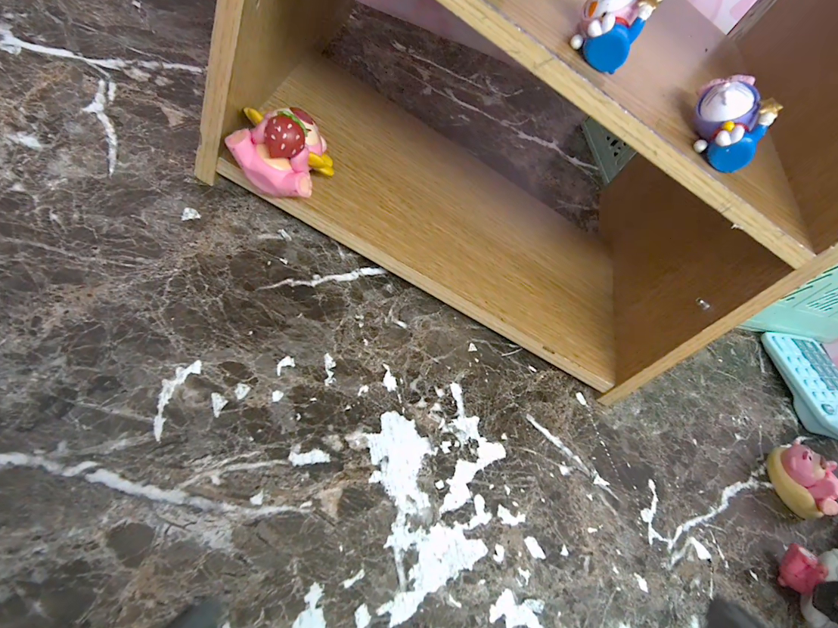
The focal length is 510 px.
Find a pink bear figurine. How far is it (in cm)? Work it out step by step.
Location: (809, 490)
Edge pixels: (773, 486), (834, 474)
Span in the image = sqrt((834 - 773)^2 + (486 - 474)^2) = 62 px
Real span: about 5.1 cm
Depth = focal length * real span / span in the image = 510 * 5.1 / 62 = 42.0 cm
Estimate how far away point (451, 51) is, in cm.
54.2
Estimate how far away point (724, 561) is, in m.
0.379
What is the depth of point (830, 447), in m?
0.544
